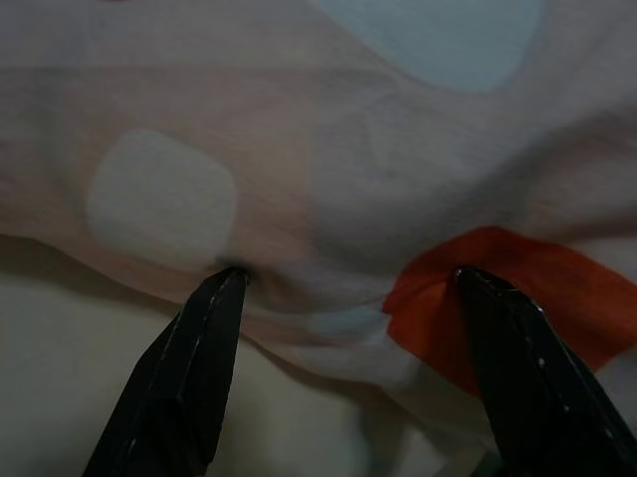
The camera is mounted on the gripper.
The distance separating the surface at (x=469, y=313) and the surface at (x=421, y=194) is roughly 0.037m.
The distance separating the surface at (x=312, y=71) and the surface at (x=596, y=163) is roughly 0.062m.
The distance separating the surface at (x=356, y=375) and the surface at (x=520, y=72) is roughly 0.096m.
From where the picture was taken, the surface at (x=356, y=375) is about 0.129m away.
